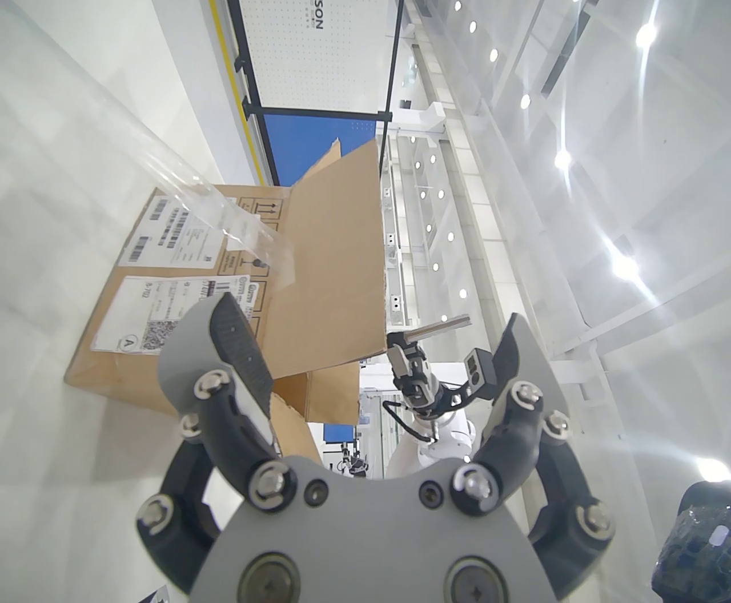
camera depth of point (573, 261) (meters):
4.114
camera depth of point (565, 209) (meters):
4.175
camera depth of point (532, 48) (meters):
4.307
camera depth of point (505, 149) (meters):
5.155
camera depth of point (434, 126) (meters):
6.285
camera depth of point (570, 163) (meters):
4.024
